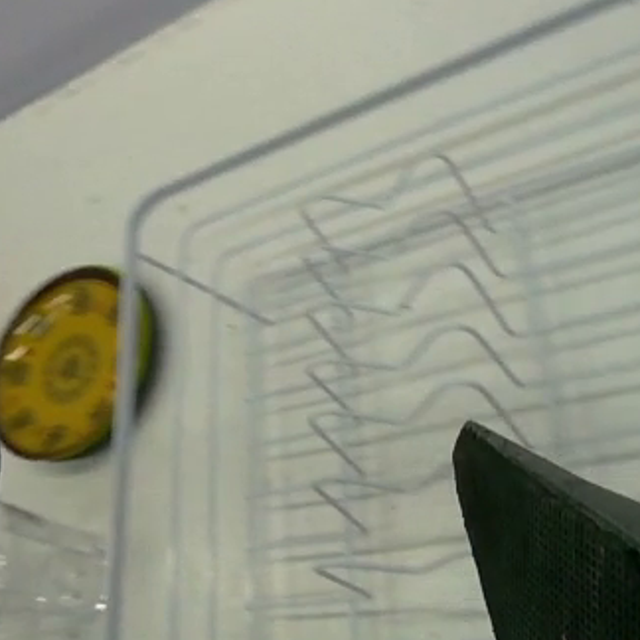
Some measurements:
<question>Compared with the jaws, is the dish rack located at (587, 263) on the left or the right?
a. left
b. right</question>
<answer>b</answer>
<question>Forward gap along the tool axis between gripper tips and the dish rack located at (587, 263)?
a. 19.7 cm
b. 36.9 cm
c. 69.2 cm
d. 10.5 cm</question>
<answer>a</answer>
